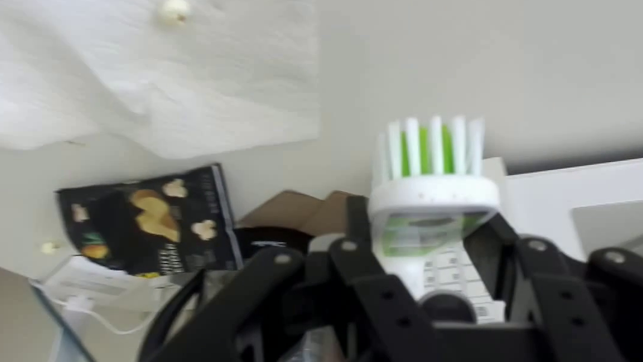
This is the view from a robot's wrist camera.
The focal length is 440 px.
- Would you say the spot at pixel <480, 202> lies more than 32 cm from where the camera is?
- no
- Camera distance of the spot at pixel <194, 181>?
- ~40.4 cm
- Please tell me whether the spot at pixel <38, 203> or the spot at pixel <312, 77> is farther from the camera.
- the spot at pixel <38, 203>
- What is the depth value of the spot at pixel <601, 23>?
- ~26.3 cm
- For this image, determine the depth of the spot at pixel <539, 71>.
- ~29.8 cm
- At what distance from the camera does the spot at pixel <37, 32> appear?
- ~27.3 cm
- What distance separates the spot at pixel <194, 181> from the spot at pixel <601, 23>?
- ~33.2 cm
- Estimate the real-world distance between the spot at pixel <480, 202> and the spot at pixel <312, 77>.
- ~19.7 cm
